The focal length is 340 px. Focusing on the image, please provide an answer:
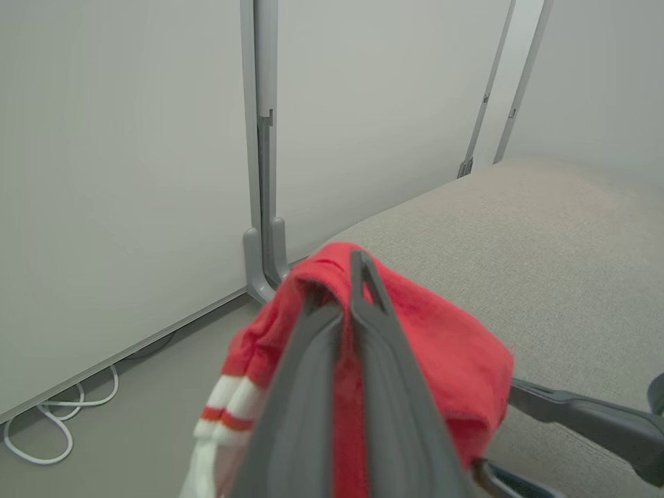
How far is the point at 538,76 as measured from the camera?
48.13 inches

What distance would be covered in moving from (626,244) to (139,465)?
967mm

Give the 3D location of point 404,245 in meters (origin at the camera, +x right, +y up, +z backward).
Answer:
(0.123, 0.006, -0.559)

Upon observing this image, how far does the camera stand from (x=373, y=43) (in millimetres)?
812

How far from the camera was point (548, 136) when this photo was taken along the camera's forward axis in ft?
4.161

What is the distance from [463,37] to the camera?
107.1 cm

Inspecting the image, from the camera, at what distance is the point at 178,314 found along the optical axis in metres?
0.768

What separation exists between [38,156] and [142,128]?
144 millimetres

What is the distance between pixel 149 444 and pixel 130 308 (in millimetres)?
250

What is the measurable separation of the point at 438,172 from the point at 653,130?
73.3cm

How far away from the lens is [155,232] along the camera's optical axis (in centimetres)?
64.4

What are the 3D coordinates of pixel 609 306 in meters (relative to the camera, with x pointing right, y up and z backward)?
(0.392, -0.081, -0.443)

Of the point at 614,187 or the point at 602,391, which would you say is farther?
the point at 614,187

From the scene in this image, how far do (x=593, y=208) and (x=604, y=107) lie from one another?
658mm

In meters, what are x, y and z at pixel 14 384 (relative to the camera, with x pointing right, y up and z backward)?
(-0.528, -0.227, -0.577)

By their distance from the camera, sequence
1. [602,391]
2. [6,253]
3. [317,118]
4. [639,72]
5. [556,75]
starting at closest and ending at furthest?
1. [602,391]
2. [6,253]
3. [317,118]
4. [639,72]
5. [556,75]

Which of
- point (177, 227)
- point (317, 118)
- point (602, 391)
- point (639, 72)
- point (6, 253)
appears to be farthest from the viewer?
point (639, 72)

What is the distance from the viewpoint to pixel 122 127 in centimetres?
53.0

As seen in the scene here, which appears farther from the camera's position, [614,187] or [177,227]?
[614,187]

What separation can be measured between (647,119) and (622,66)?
19.8 centimetres

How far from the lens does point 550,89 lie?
1202 mm

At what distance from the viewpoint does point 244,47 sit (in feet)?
1.989

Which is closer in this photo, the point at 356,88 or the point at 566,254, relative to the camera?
the point at 566,254
